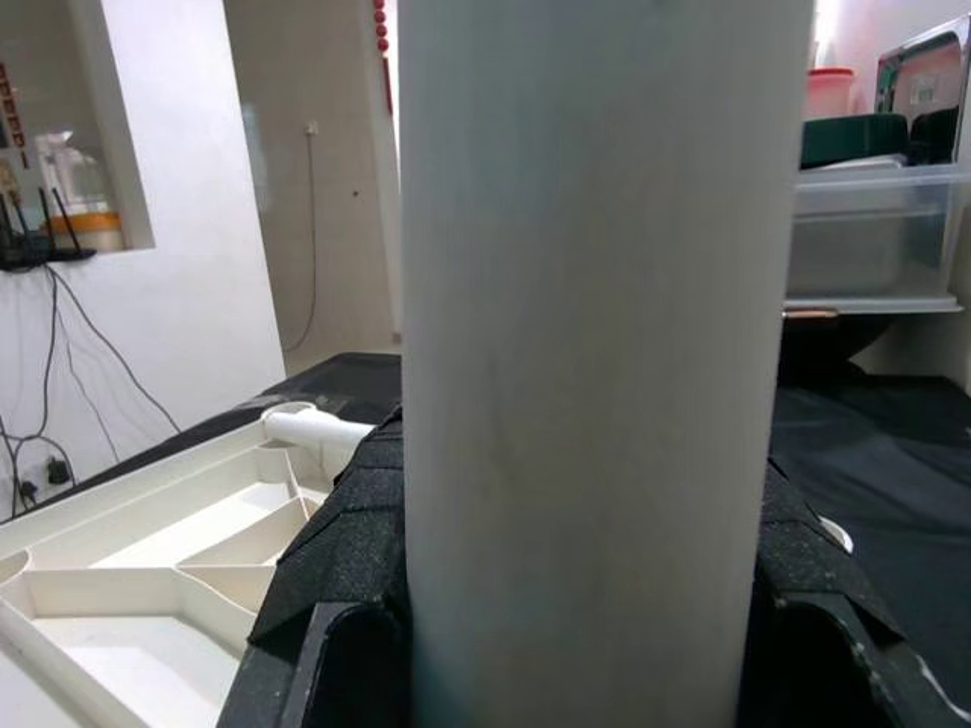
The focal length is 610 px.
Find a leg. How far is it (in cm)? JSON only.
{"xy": [600, 348], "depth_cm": 5.2}
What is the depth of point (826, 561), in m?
0.062
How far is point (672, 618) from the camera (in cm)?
5.5
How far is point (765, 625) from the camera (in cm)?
6.0
